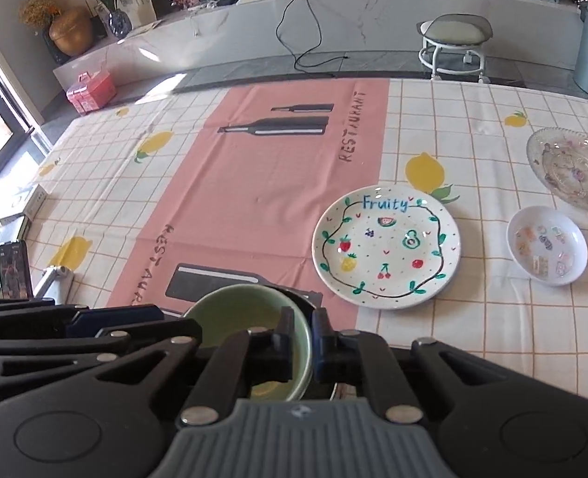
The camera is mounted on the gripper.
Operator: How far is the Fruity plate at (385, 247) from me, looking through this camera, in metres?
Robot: 0.324 m.
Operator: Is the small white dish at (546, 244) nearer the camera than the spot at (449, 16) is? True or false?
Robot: True.
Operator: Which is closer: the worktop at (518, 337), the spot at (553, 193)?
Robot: The worktop at (518, 337).
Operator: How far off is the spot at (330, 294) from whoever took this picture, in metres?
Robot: 0.317 m.
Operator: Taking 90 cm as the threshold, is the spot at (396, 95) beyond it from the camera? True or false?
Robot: False.
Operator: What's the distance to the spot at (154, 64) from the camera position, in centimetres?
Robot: 165.3 cm.
